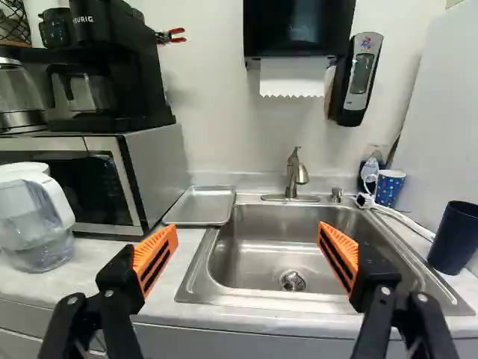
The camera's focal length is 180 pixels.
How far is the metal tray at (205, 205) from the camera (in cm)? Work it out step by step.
True size ≈ 23.5 cm
Edges: (174, 205), (232, 205)
Size in the image = 232 - 174 = 58 px
Depth = focal length · true size / size in the image = 180 · 23.5 / 58 = 72.9 cm
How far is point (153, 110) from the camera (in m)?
0.588
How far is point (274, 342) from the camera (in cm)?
35.9
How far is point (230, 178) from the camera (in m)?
0.881
